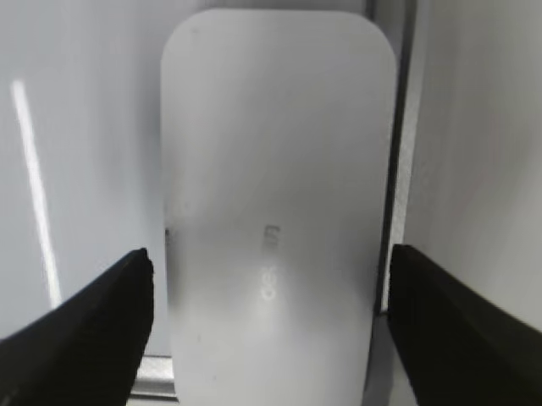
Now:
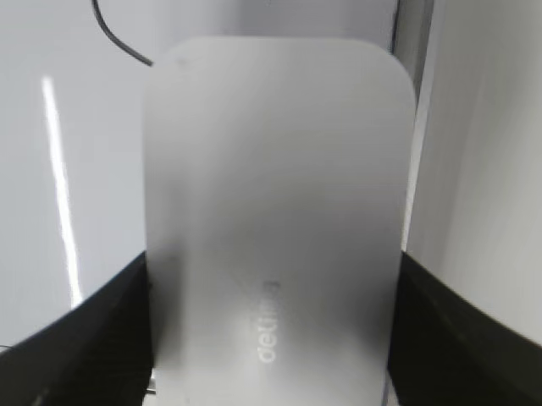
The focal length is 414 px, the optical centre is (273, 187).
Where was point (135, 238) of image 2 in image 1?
[0, 166]
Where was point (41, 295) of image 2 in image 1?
out of view
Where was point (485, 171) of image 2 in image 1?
[517, 18]
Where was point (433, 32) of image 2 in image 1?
out of view
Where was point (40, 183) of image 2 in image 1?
out of view
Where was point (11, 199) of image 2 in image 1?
out of view
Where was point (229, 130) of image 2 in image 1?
out of view
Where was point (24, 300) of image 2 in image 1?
out of view
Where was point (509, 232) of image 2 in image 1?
out of view
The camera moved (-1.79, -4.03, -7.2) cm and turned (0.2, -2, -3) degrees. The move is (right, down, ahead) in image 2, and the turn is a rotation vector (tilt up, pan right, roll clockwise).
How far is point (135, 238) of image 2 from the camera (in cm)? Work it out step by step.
Match in image 1: (0, 166)
Lens distortion: small
With the camera's turn undone = (0, 166) rotated by (-0.2, 2, 3) degrees = (22, 154)
Shift in x = 22 - 135 = -113 px
Pixels from centre = 22 - 273 = -251 px
Depth = (focal length * move right - pixels from centre * move ahead) / shift = (414 * (-1.79) - (-251) * (-7.2)) / (-113) = (-741.06 - 1807.2) / (-113) = -2548.26 / (-113) = 22.6 cm
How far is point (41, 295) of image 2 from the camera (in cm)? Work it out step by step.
Match in image 1: out of view, so can't triangulate
Depth by eye: about 24.6 cm
